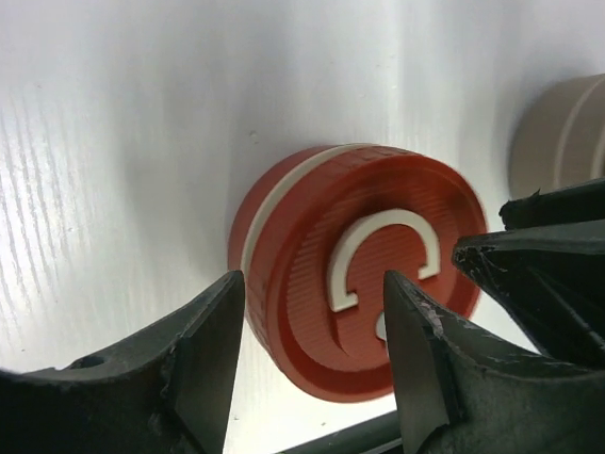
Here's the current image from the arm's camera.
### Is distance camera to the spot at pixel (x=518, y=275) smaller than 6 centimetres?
no

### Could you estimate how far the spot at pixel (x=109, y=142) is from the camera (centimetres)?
18.5 centimetres

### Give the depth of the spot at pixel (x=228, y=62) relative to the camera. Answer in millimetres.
197 millimetres

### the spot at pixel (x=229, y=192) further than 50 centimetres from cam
no

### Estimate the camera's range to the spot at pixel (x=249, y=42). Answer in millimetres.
199 millimetres

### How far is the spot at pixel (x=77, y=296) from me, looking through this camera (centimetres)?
19.2 centimetres

